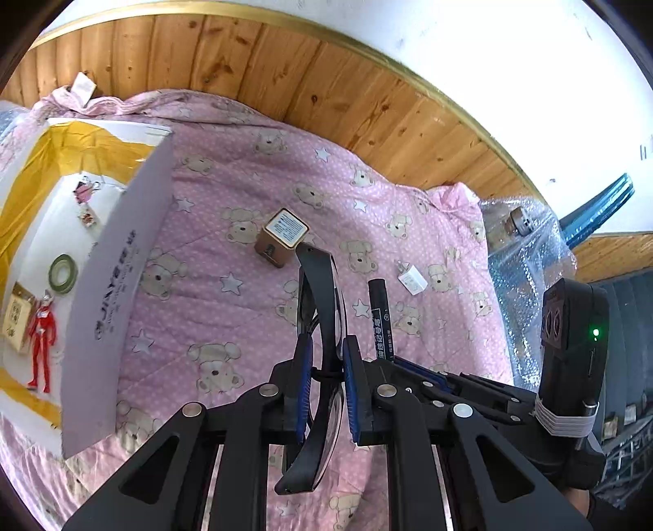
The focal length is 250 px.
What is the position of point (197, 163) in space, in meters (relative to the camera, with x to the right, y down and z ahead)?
(-0.186, -0.163, 0.301)

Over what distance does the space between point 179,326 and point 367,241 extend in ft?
0.988

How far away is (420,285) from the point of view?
385 mm

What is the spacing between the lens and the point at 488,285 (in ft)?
1.628

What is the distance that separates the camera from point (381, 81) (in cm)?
29.5

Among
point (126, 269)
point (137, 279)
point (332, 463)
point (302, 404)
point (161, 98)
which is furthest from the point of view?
point (161, 98)

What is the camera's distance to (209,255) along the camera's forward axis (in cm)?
28.1

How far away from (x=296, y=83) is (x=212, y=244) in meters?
0.278

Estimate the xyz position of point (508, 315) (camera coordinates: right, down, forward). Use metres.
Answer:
(0.483, 0.101, 0.535)

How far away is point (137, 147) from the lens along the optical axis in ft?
0.636

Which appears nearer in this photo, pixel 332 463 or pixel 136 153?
pixel 136 153

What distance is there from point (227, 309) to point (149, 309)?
0.093 m

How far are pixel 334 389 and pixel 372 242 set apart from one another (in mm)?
322

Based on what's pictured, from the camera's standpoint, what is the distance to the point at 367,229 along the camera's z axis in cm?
41.0

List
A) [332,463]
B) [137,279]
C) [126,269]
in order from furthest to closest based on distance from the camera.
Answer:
[332,463] > [137,279] > [126,269]

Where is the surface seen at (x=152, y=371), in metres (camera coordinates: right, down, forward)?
(-0.182, 0.098, 0.203)

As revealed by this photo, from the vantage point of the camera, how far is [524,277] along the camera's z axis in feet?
1.718

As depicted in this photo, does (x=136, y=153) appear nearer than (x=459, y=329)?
Yes

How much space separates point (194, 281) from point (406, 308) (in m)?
0.308

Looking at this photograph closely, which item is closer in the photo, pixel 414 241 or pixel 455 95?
pixel 455 95

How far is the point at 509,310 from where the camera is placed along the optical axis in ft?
1.765

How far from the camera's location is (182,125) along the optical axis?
303 mm

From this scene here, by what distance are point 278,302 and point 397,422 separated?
24.9cm
